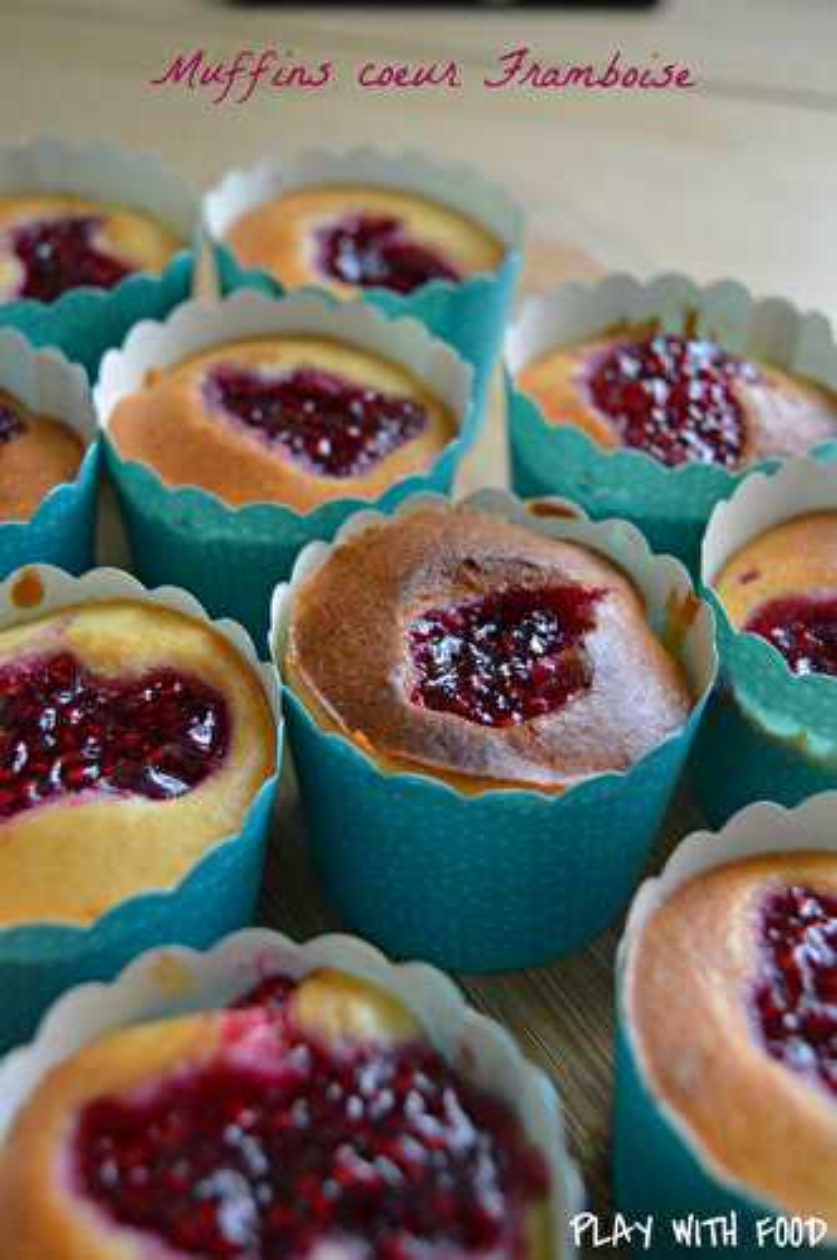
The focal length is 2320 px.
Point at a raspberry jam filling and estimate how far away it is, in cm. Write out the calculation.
Location: (316, 417)
Endpoints: (205, 389), (412, 439)
Size in the image = sqrt((412 - 205)^2 + (439 - 389)^2) = 213 px
True size: about 3.7 cm
Depth = focal length * true size / size in the image = 2320 * 3.7 / 213 = 40.3 cm
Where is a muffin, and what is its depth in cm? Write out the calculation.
Location: (482, 651)
Endpoints: (291, 611), (689, 701)
Size in the image = sqrt((689 - 291)^2 + (701 - 611)^2) = 408 px
True size: about 6.3 cm
Depth = focal length * true size / size in the image = 2320 * 6.3 / 408 = 35.8 cm
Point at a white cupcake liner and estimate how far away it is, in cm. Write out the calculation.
Location: (369, 175)
Endpoints: (210, 190), (518, 207)
Size in the image = sqrt((518 - 210)^2 + (207 - 190)^2) = 308 px
True size: about 6.3 cm
Depth = focal length * true size / size in the image = 2320 * 6.3 / 308 = 47.5 cm
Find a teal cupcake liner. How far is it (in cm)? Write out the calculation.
Location: (495, 840)
Endpoints: (359, 931), (707, 613)
Size in the image = sqrt((707 - 359)^2 + (931 - 613)^2) = 471 px
True size: about 7.2 cm
Depth = focal length * true size / size in the image = 2320 * 7.2 / 471 = 35.5 cm
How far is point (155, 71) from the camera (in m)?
0.554
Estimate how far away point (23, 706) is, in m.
0.350
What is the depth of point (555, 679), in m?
0.356
